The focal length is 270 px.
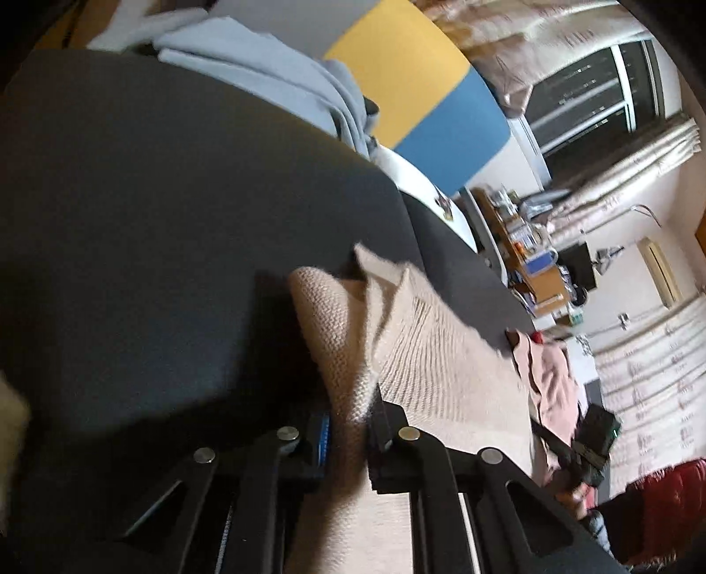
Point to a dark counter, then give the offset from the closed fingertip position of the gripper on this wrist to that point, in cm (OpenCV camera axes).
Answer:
(155, 221), offset (-10.0, -7.8, -2.2)

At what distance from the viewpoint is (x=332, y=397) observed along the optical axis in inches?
3.95

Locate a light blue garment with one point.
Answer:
(274, 75)

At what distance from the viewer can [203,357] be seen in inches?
4.13

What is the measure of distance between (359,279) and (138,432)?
17.3 cm

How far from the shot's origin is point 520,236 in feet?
4.20

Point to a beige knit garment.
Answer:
(424,362)

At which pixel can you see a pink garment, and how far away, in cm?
[552, 380], 54.3 cm

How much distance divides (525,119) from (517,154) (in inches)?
8.88

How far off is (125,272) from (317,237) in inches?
5.16

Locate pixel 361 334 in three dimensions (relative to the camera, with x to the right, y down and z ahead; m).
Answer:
(0.006, 0.014, 0.129)

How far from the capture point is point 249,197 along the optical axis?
0.16 meters

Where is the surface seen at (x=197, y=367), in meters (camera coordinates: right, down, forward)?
(-0.065, 0.027, 0.101)

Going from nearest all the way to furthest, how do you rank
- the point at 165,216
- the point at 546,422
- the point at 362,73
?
the point at 165,216
the point at 546,422
the point at 362,73

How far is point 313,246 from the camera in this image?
0.18 meters

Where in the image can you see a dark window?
[591,93]

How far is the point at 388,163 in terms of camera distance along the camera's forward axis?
713 mm

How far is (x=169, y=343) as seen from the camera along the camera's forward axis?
0.316 ft

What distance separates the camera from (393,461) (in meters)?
0.07

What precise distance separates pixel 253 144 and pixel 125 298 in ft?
0.53

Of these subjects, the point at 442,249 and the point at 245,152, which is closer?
the point at 245,152

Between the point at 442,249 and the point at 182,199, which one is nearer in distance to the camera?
the point at 182,199
